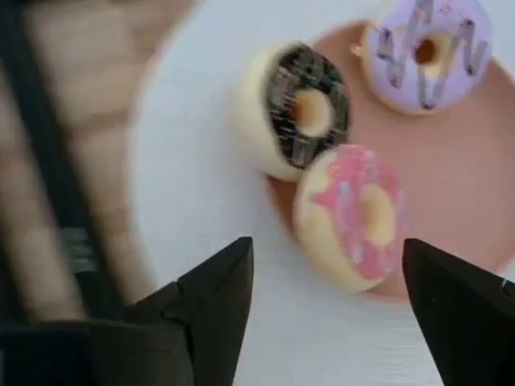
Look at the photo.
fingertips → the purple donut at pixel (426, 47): 19.3 cm
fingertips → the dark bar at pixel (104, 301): 17.4 cm
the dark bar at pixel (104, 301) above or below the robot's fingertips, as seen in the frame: below
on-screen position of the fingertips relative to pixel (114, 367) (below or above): above
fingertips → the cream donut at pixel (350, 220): 8.0 cm
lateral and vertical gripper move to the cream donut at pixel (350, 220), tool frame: right 1.7 cm / down 2.1 cm
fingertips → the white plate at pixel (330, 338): 14.3 cm
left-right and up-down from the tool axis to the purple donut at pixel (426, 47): right 7.7 cm / up 7.1 cm
